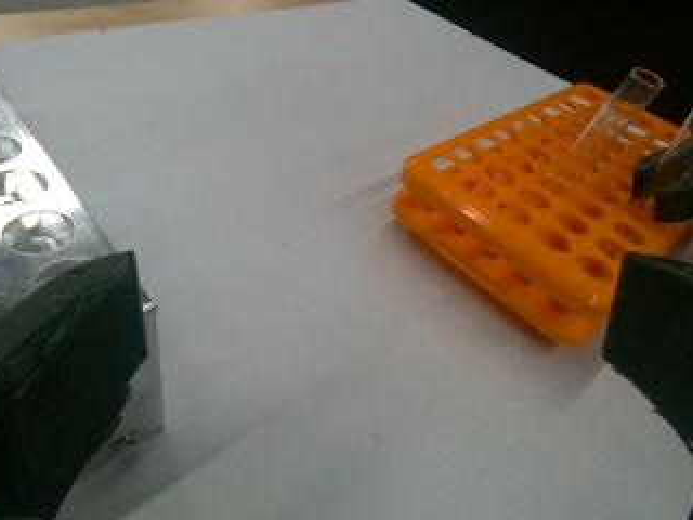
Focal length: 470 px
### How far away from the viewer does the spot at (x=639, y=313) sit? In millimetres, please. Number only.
86

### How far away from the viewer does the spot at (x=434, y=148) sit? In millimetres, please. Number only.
267

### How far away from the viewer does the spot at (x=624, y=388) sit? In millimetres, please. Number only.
239

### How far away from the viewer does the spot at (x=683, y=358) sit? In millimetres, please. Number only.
77

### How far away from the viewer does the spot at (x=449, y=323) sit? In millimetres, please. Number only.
243

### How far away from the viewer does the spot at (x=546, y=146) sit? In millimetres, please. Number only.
304

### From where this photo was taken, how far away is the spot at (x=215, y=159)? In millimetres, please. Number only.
297

